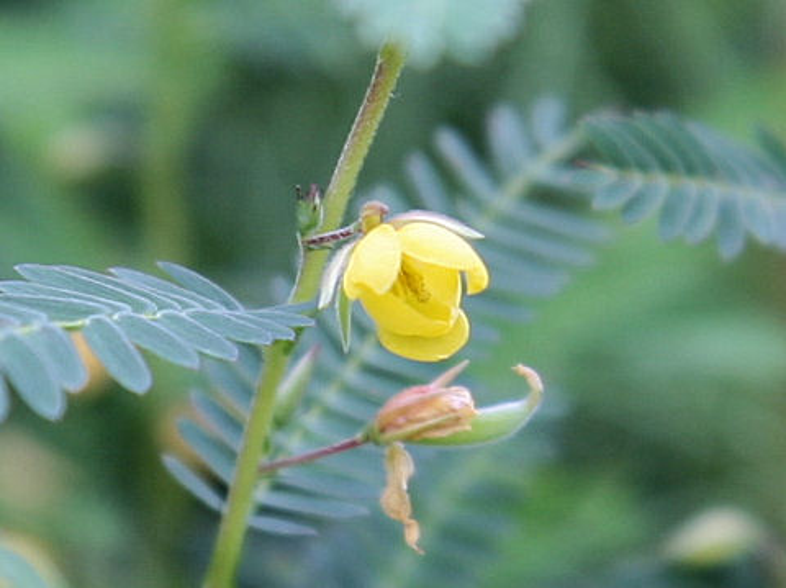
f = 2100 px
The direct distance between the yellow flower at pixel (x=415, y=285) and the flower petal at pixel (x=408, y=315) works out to 0.4 cm.
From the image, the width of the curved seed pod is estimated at 0.4 cm.
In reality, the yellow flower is 1.7 cm wide.
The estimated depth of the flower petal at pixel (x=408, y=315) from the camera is 23.9 cm.
